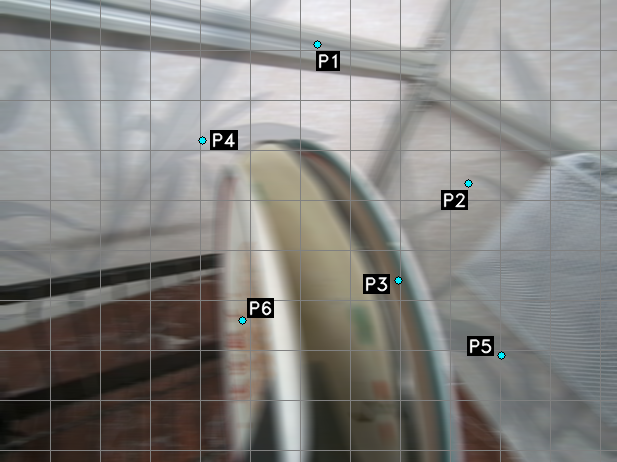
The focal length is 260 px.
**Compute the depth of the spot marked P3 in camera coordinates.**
Roughly 6.8 cm.

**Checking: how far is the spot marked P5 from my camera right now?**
Roughly 47.2 cm.

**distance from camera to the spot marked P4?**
Roughly 37.4 cm.

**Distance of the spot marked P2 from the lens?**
Roughly 46.7 cm.

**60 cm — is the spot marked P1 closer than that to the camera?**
Yes.

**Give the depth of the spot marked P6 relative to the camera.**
Roughly 17.6 cm.

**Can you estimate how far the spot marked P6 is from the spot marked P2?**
Roughly 45.9 cm.

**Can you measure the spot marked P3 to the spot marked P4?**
Roughly 38.0 cm.

